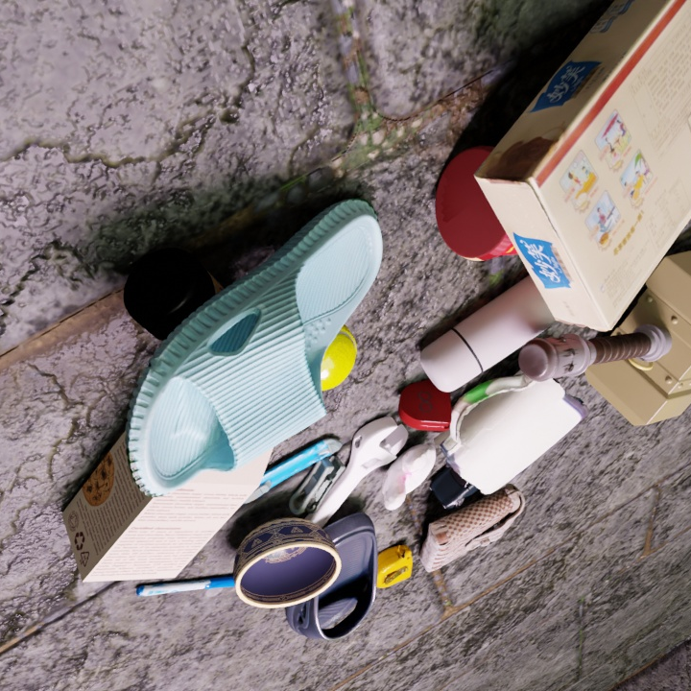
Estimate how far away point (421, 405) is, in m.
0.876
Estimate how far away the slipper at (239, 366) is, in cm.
61.6
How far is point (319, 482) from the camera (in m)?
0.909
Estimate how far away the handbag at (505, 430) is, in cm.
93.9
